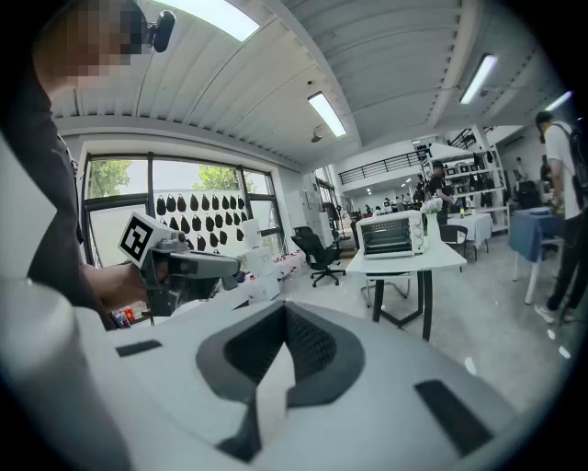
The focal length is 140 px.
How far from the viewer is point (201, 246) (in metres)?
1.93

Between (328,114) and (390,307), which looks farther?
(328,114)

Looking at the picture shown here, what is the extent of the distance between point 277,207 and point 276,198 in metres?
0.24

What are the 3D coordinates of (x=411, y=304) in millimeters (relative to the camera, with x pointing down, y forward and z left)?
(752, 1130, -1336)

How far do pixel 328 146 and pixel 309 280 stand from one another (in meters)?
3.27

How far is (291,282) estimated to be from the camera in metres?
2.61

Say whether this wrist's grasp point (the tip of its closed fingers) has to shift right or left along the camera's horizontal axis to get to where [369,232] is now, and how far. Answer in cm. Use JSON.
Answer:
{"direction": "right", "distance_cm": 57.7}

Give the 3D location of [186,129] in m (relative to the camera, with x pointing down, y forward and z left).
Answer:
(-1.498, 1.407, 1.450)

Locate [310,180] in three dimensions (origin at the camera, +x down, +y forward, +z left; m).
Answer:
(-1.940, 4.732, -0.797)

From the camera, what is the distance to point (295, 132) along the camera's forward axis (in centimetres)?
240.9

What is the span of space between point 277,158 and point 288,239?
2041 millimetres

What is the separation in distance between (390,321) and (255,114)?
10.271 ft

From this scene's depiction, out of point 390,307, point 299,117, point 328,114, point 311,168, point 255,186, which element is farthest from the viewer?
point 311,168

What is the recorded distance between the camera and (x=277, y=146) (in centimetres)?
279.9

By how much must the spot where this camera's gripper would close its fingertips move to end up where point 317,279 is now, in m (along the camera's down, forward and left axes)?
(0.709, 2.204, -0.504)

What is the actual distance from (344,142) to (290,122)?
168.9 centimetres

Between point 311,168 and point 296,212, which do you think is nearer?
point 296,212

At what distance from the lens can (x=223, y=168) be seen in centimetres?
240.4

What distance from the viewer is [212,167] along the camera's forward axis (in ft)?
7.26

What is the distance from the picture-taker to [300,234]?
2.02 meters

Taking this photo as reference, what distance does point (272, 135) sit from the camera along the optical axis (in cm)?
236.4

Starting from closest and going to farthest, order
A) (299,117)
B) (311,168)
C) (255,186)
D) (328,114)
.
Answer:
(328,114) → (299,117) → (255,186) → (311,168)

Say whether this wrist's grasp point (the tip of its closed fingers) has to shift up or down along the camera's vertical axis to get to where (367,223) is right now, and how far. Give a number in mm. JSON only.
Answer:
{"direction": "up", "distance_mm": 132}

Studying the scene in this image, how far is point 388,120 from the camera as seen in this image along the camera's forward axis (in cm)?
210.1

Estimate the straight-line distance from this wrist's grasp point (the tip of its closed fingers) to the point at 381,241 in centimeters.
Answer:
98.6

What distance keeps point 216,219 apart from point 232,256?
70.2 cm

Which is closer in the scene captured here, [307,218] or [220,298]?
[220,298]
